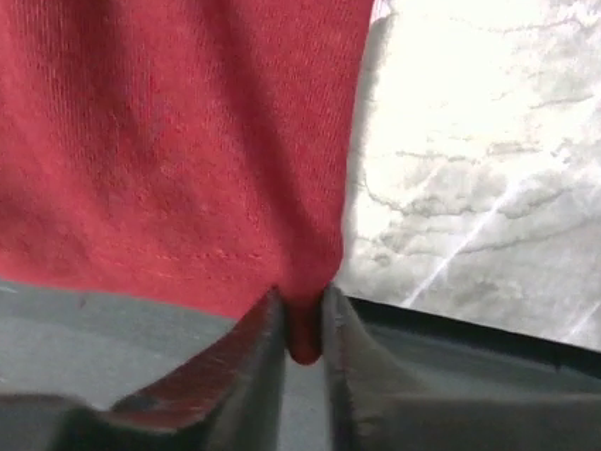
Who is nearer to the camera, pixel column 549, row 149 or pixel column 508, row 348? Pixel column 549, row 149
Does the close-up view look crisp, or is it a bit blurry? It looks a bit blurry, especially around the gripper at the bottom.
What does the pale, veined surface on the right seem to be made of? Marble or a marble-look material
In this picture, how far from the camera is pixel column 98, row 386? About 0.191 m
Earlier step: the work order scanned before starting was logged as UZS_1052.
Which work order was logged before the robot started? UZS_1052
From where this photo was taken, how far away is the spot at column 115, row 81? About 0.125 m
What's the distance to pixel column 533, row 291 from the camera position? About 0.131 m
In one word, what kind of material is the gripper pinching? Fabric
